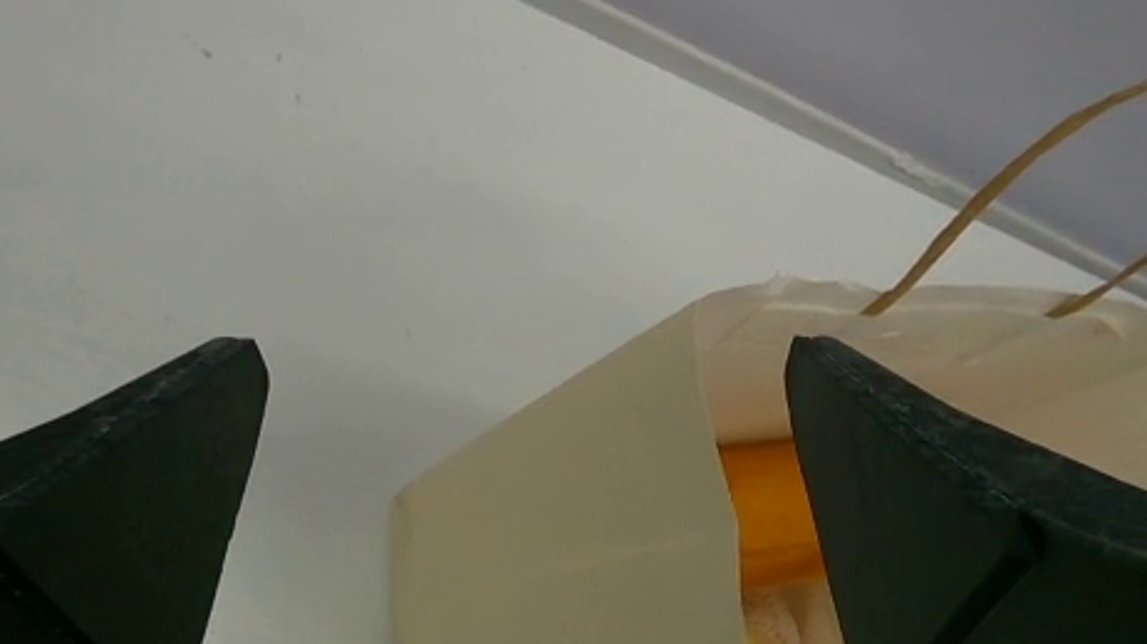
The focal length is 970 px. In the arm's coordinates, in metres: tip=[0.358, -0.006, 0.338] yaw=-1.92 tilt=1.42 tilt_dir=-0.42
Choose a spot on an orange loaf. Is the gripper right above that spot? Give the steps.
Orange loaf: pixel (769, 481)
Where the gripper would land: (246, 632)
Offset right in the picture ≈ 0.193 m
Offset up in the picture ≈ 0.055 m
Picture right, in the arm's axes = (cos(yaw), sin(yaw)) = (cos(-1.92), sin(-1.92)) = (-0.342, -0.940)
Picture up, in the arm's axes = (-sin(yaw), cos(yaw)) = (0.940, -0.342)
Move = offset right · picture right + offset up · picture up = 0.193 · (-0.342, -0.940) + 0.055 · (0.940, -0.342) = (-0.014, -0.200) m
Target = tip + move = (0.358, -0.006) + (-0.014, -0.200) = (0.344, -0.206) m
Length of the move = √((-0.014)² + (-0.200)²) = 0.200 m
Lined up (within 0.02 m)? 0.200 ≥ 0.02, so no
